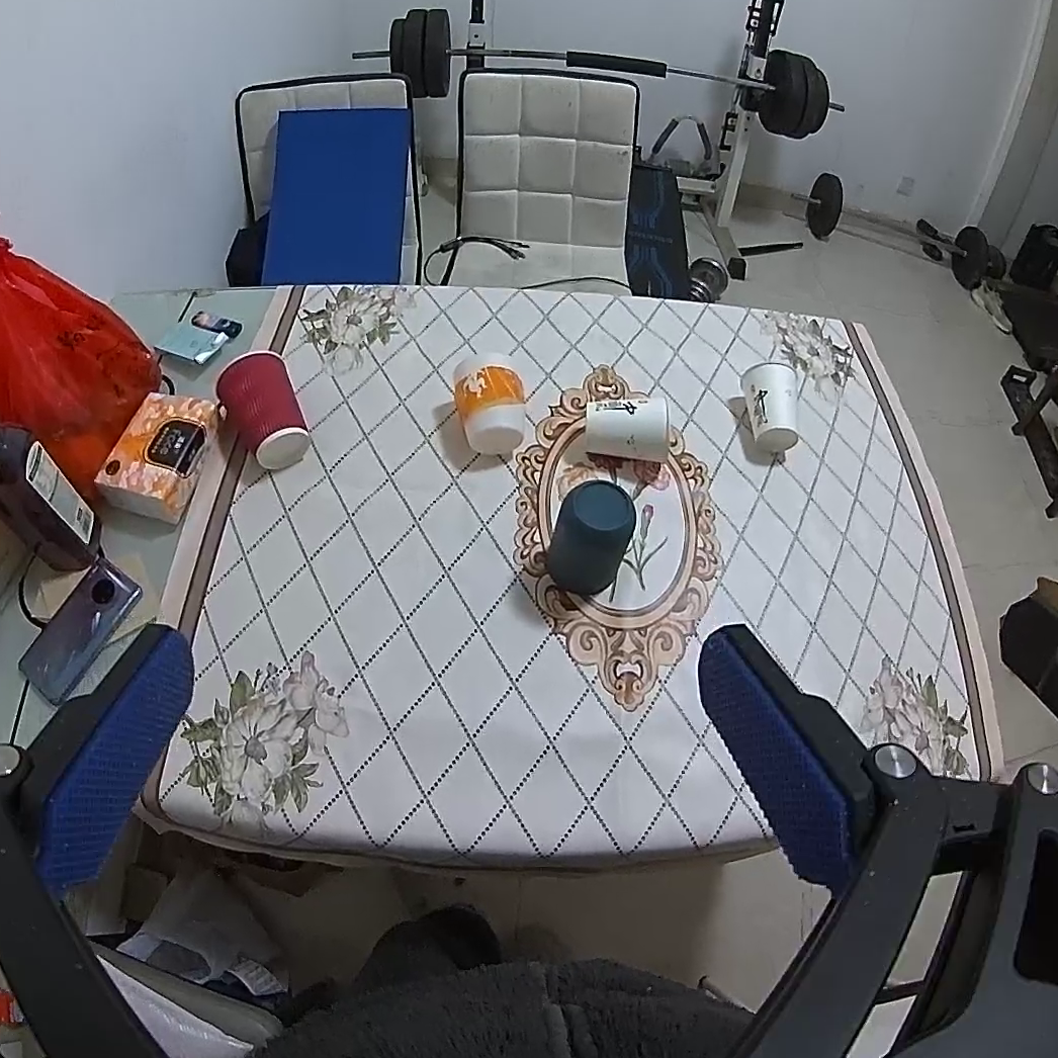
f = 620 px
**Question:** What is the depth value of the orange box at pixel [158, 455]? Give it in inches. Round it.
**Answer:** Roughly 24 inches from the viewpoint.

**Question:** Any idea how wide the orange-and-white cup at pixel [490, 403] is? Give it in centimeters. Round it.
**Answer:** Best guess: 7 centimeters.

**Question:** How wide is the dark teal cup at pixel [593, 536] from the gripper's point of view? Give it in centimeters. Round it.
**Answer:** Roughly 7 centimeters.

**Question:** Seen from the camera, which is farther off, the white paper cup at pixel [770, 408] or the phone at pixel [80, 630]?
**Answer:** The white paper cup.

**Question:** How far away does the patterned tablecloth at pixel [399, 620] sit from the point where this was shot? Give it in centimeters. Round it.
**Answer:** Close to 56 centimeters.

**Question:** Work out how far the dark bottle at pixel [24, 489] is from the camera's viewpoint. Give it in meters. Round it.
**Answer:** Around 0.49 meters.

